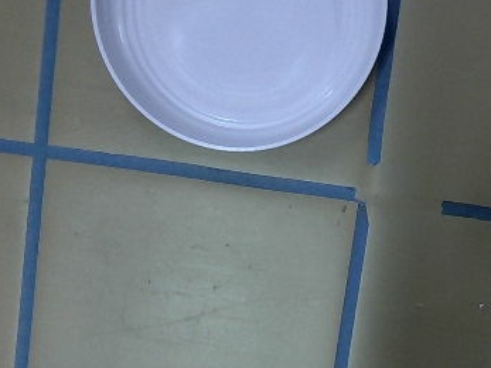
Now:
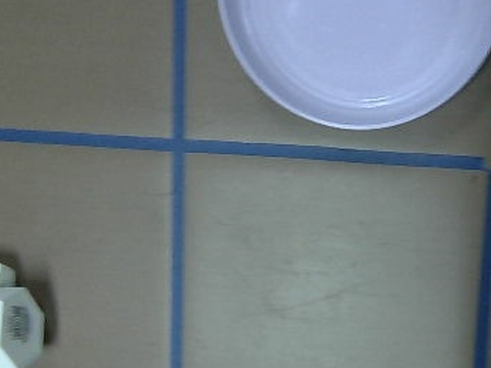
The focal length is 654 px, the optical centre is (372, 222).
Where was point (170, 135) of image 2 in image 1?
[32, 139]
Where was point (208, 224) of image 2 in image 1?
[66, 234]
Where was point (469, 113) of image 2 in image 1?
[343, 144]
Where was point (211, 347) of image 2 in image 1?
[60, 363]
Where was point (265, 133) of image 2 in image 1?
[133, 145]
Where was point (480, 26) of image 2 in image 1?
[357, 58]
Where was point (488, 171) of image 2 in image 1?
[359, 202]
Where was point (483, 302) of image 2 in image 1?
[345, 333]
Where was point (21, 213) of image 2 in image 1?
out of view
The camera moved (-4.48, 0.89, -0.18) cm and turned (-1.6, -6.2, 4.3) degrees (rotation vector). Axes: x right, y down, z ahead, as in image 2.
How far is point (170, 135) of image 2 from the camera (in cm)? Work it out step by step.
In image 1: (32, 139)
Lens distortion: small
With the camera's turn undone = (32, 139) rotated by (1.6, 6.2, -4.3) degrees = (111, 147)
Disparity in x = 111 − 170 = -59 px
Pixels from centre = 111 − 372 = -261 px
Depth = (focal length × move right − pixels from centre × move ahead) / disparity = (654 × (-4.48) − (-261) × (-0.18)) / (-59) = (-2929.92 − 46.98) / (-59) = -2976.9 / (-59) = 50.5 cm
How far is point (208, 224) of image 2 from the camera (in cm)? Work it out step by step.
In image 1: (66, 234)
Lens distortion: small
With the camera's turn undone = (66, 234) rotated by (1.6, 6.2, -4.3) degrees = (149, 235)
Disparity in x = 149 − 208 = -59 px
Pixels from centre = 149 − 372 = -223 px
Depth = (focal length × move right − pixels from centre × move ahead) / disparity = (654 × (-4.48) − (-223) × (-0.18)) / (-59) = (-2929.92 − 40.14) / (-59) = -2970.06 / (-59) = 50.3 cm
